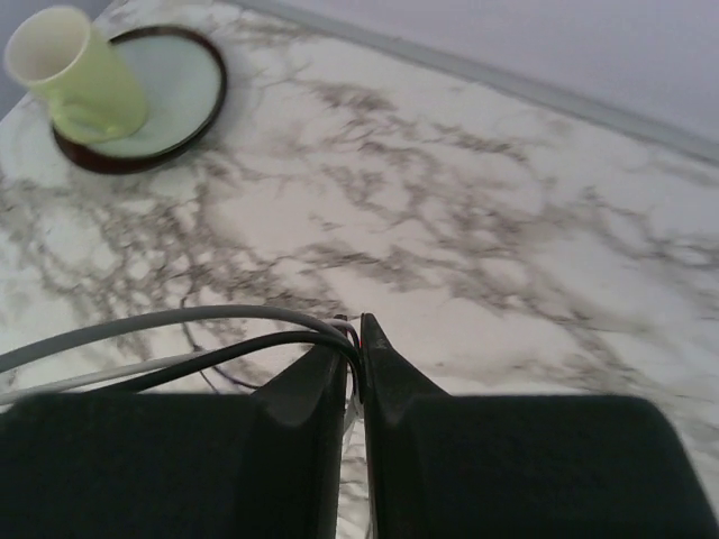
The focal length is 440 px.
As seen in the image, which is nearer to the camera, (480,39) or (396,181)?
(396,181)

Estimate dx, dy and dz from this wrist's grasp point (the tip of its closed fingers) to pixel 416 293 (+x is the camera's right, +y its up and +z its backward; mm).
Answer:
(54, -1, -241)

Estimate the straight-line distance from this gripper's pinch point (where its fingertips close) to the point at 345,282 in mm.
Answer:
253

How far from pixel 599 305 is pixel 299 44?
42.4 centimetres

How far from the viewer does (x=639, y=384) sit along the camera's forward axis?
1.124 feet

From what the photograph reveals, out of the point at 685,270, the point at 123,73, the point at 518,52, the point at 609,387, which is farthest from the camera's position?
the point at 518,52

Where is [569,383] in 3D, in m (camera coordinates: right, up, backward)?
(0.165, -0.089, -0.349)

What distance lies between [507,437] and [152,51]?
0.586m

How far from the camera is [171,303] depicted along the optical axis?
415 millimetres

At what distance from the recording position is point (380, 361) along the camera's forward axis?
3.94 inches

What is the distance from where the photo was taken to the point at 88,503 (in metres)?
0.029

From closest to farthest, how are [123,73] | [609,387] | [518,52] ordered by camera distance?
1. [609,387]
2. [123,73]
3. [518,52]

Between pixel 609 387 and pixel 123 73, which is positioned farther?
pixel 123 73

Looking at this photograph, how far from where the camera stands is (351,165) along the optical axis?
444 millimetres

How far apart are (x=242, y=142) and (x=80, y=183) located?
0.185m

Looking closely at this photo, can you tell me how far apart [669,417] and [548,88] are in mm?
330

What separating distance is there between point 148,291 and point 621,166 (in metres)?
0.463

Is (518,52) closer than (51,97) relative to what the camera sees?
No

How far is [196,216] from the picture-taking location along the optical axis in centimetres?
44.5

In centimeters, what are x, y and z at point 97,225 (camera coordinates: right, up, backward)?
(-27.5, 4.8, -45.5)

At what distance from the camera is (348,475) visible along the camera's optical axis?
346 mm

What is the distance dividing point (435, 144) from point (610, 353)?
9.74 inches

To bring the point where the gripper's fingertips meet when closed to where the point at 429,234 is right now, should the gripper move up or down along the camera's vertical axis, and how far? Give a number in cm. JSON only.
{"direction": "up", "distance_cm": 5.3}

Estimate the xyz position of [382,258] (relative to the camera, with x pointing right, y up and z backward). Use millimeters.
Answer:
(19, 12, -405)

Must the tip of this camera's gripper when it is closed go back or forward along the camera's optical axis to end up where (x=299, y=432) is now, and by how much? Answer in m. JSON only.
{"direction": "back", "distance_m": 0.106}

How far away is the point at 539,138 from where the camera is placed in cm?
42.9

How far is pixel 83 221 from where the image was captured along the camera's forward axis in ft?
1.507
